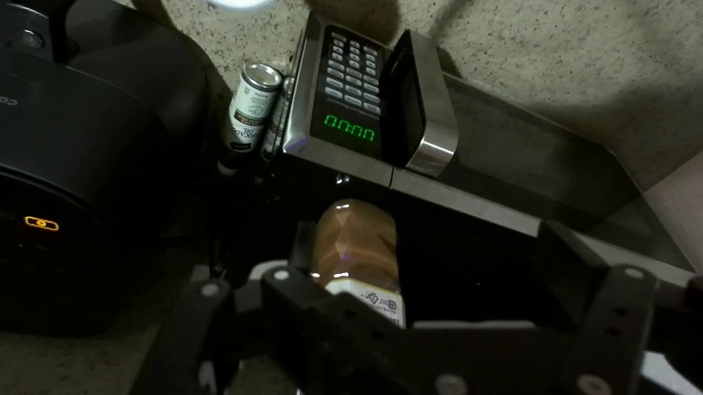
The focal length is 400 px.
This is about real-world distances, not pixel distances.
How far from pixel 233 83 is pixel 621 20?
0.510 m

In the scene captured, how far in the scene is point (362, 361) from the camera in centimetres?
7.9

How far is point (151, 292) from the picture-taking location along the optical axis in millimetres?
561

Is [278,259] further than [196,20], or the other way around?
[196,20]

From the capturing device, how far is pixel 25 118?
13.02 inches

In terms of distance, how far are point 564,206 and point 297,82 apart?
0.289 meters

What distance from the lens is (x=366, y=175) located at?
310 millimetres

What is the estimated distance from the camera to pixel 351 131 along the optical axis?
1.091 ft

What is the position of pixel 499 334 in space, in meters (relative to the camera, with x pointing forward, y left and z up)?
(0.094, -0.034, -0.032)

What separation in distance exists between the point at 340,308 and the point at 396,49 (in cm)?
41.0

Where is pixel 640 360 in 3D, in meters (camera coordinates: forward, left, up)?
(0.076, -0.054, -0.031)

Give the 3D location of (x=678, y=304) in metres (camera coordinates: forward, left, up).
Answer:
(0.111, -0.089, -0.029)

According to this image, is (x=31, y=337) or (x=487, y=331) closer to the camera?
(x=487, y=331)

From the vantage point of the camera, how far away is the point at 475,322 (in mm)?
465

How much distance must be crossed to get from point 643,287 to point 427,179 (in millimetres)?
229

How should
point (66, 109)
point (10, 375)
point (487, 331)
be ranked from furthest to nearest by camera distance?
point (10, 375) > point (66, 109) > point (487, 331)

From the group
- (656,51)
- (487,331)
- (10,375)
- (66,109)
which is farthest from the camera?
(656,51)

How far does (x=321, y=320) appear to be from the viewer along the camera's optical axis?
0.089 m

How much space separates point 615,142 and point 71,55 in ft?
2.410

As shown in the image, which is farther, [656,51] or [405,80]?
[656,51]

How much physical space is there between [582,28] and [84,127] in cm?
56.9

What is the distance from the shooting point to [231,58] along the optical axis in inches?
21.18

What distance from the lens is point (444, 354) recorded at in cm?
7.6
